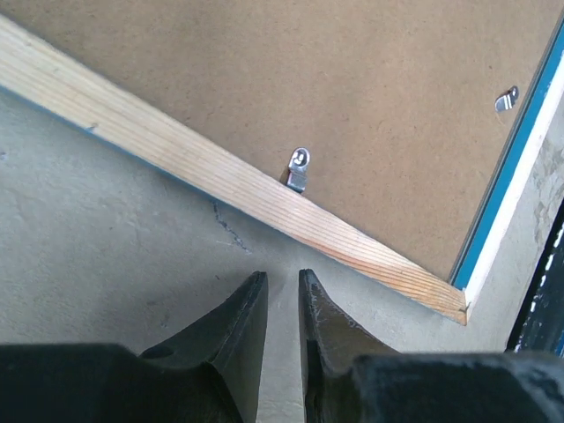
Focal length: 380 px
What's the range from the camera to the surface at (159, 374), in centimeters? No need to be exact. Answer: 4
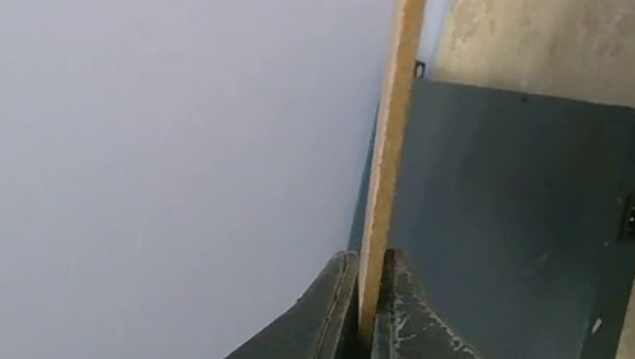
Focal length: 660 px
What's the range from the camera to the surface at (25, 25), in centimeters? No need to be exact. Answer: 51
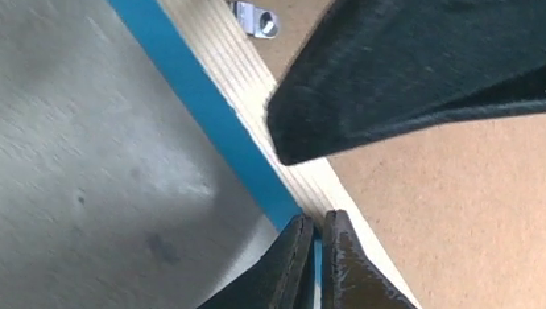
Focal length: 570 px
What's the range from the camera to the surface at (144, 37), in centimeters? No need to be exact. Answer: 14
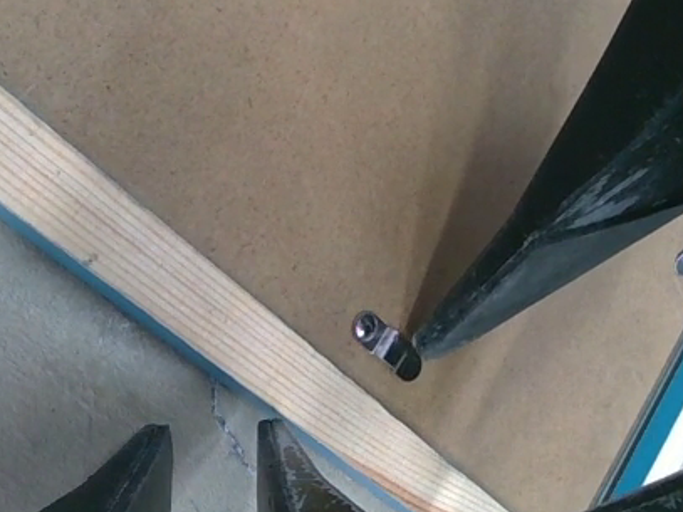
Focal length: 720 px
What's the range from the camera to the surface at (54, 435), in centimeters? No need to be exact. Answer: 13
